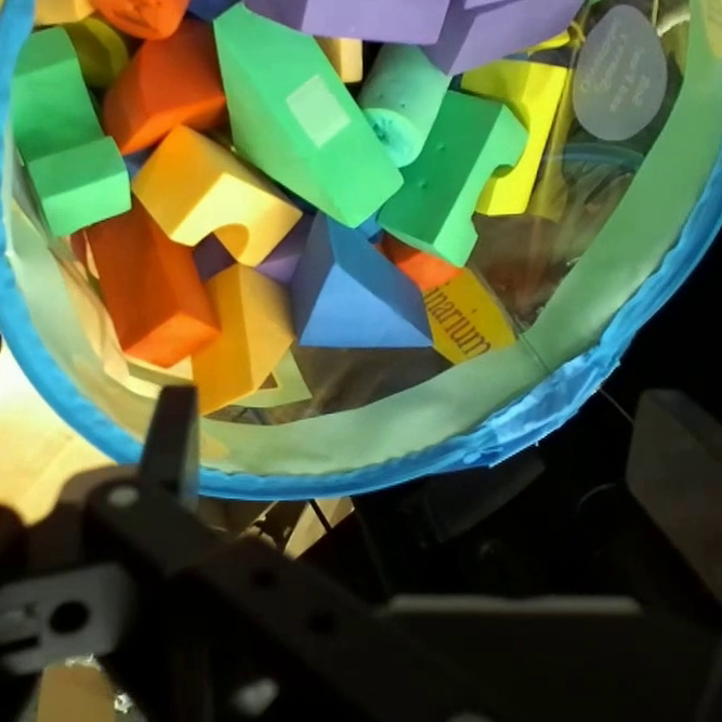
<question>Tallying items from right to left across the image, does the yellow-orange block at [207, 195] get tallied before the small green block at [81, 184]?</question>
<answer>yes</answer>
<question>If the small green block at [81, 184] and the yellow-orange block at [207, 195] were both pushed rightward across the camera's view, which of the yellow-orange block at [207, 195] or the small green block at [81, 184] would be in the lead?</question>
<answer>the yellow-orange block</answer>
